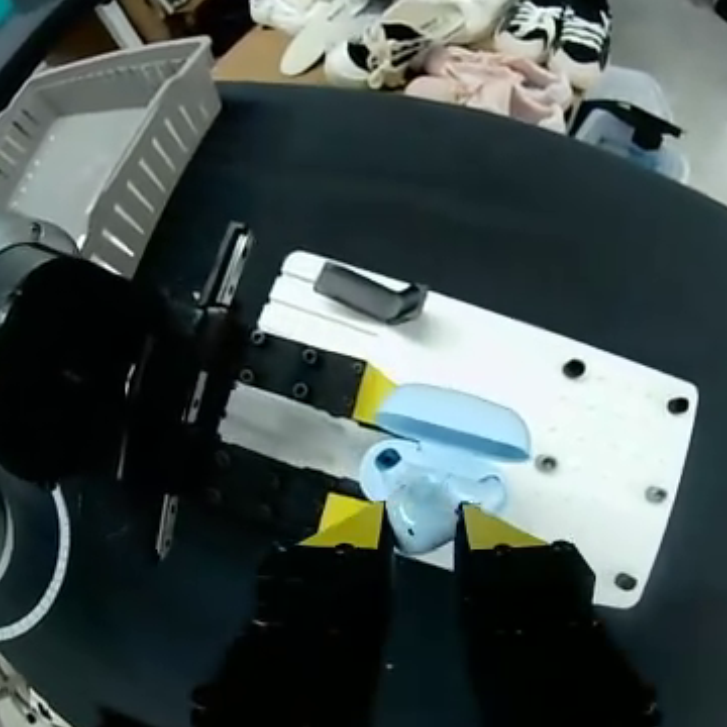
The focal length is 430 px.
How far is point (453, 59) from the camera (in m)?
0.563
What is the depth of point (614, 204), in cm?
29.4
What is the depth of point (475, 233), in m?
0.288
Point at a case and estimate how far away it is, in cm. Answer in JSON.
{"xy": [447, 429], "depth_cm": 12.1}
